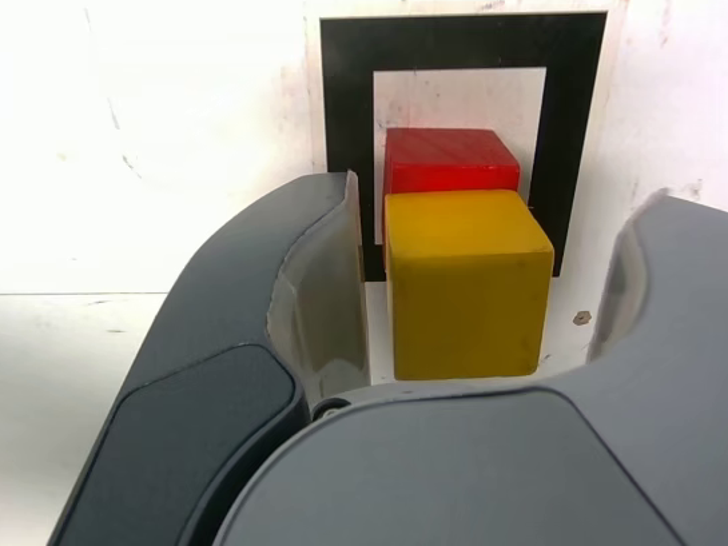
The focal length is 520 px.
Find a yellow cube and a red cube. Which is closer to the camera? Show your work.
Yellow cube: at (469, 258), depth: about 12.9 cm
Red cube: at (428, 159), depth: about 16.6 cm
Compare the depths: 12.9 < 16.6
Closer to the camera: yellow cube
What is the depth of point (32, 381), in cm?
25.2
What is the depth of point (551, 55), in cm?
18.2
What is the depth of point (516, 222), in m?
0.143
